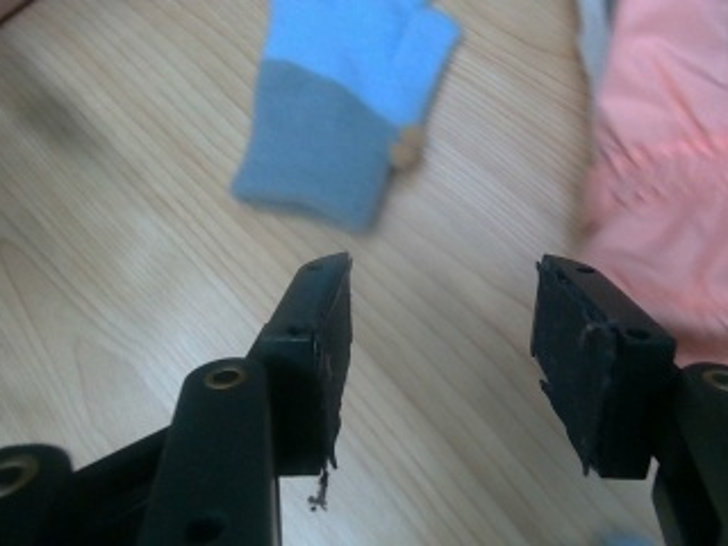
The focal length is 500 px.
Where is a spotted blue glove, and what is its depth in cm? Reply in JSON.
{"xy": [358, 51], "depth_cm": 20.1}
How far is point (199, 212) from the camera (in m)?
0.20
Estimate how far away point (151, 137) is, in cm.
21.0
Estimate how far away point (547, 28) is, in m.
0.21
